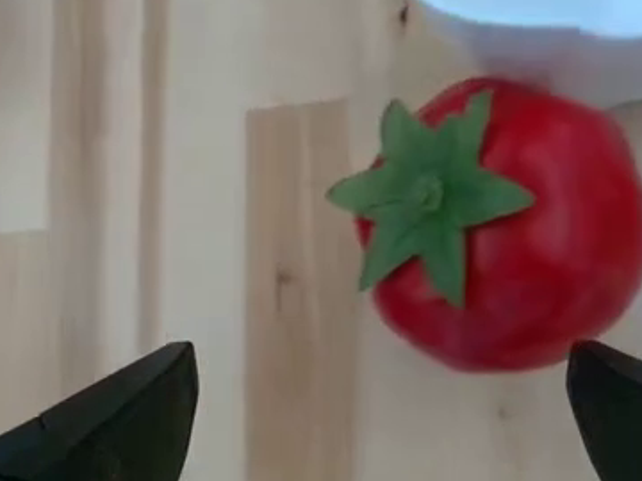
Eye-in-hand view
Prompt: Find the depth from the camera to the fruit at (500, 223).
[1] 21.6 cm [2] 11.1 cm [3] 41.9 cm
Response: [2]

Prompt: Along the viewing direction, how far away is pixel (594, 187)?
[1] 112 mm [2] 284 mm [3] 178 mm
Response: [1]

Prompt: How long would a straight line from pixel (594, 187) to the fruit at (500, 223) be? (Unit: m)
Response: 0.020 m

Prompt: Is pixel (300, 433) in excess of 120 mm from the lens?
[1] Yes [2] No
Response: [1]

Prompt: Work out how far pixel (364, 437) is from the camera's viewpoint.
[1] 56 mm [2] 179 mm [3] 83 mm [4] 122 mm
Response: [2]

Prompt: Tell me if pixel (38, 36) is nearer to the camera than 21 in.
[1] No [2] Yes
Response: [2]

